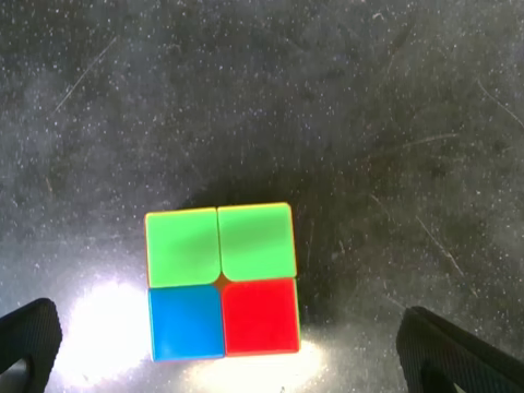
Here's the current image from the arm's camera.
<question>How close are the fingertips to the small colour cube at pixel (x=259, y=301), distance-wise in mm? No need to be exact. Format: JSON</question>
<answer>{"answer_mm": 23}</answer>
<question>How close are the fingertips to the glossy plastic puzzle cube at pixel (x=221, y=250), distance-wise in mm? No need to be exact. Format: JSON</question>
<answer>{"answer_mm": 25}</answer>
